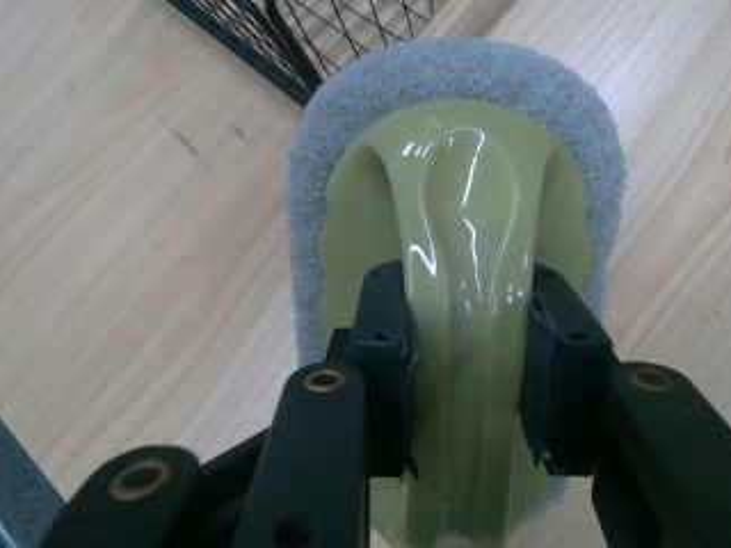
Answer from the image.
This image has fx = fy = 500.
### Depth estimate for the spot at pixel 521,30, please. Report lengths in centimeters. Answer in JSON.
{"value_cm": 20.5}

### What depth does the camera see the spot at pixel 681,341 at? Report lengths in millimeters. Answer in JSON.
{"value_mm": 166}

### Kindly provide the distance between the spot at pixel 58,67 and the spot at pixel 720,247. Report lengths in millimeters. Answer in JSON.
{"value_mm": 319}

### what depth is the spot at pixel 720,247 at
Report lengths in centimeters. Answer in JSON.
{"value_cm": 16.8}

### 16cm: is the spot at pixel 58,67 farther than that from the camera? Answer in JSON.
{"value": true}

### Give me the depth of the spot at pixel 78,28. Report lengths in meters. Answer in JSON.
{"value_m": 0.269}

